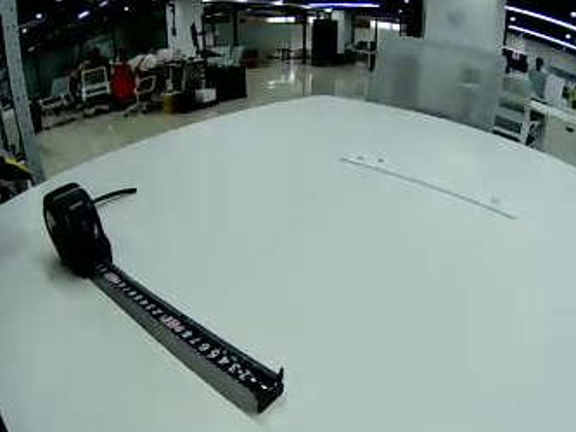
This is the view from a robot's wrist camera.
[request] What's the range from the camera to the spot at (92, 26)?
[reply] 5316 mm
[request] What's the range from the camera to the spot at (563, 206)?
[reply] 537 mm
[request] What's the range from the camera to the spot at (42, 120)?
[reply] 4708 mm
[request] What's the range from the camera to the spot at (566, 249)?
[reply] 402 mm
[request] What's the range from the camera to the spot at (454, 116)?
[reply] 1106 mm
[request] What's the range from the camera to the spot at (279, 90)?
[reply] 5098 mm
